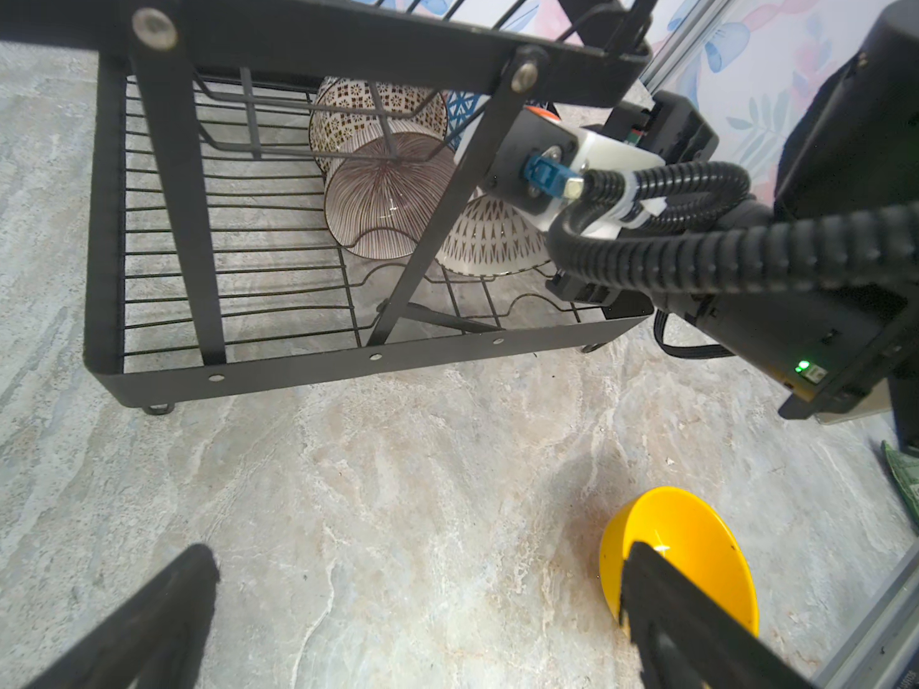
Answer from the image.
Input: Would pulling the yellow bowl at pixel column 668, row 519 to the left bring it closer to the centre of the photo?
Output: Yes.
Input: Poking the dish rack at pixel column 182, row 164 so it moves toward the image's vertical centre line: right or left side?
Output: Left.
